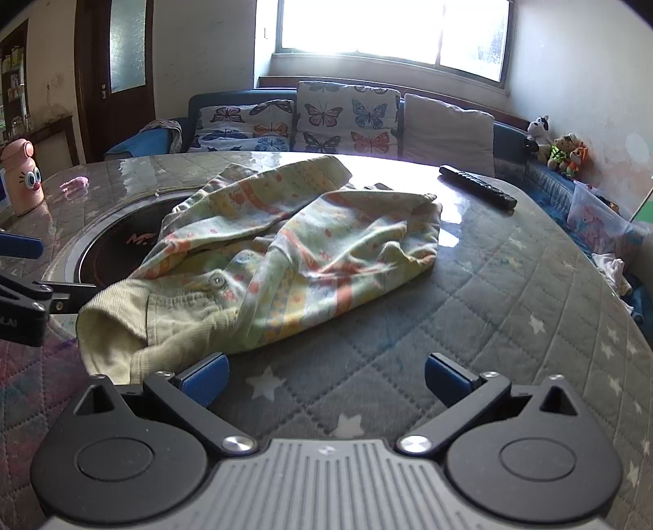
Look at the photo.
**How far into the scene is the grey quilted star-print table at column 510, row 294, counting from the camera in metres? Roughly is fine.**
0.27

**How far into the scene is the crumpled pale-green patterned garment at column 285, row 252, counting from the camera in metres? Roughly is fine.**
0.23

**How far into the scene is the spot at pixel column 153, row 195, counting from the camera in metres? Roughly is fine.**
0.40

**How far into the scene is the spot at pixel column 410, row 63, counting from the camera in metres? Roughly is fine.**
2.04

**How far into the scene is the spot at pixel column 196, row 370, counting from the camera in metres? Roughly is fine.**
0.10

